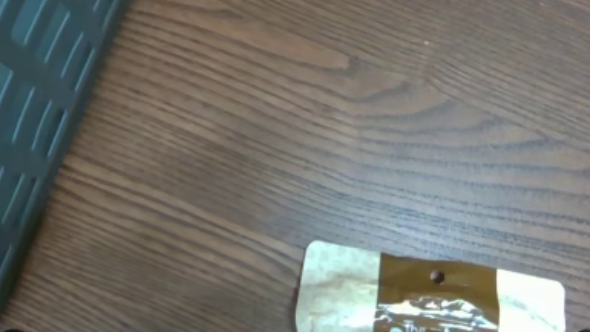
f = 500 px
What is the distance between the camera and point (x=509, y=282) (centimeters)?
About 29.6 centimetres

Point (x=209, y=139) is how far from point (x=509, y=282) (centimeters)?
About 20.1 centimetres

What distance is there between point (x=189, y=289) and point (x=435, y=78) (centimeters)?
About 20.1 centimetres

